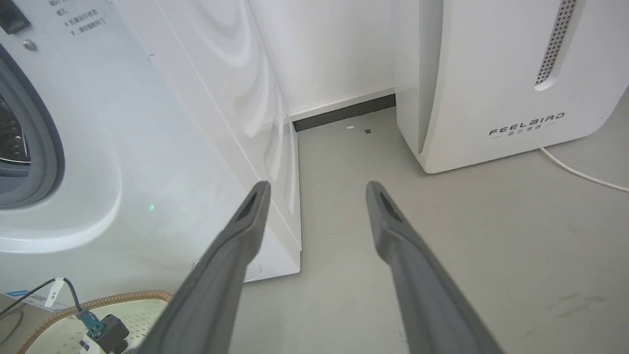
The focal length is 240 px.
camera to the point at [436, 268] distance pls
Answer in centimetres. That's 7.1 centimetres.
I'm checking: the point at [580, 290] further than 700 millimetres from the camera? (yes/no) no
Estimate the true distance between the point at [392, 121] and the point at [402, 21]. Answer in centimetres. Approximately 34.0 centimetres.
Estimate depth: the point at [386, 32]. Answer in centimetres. Looks like 64.2 centimetres.
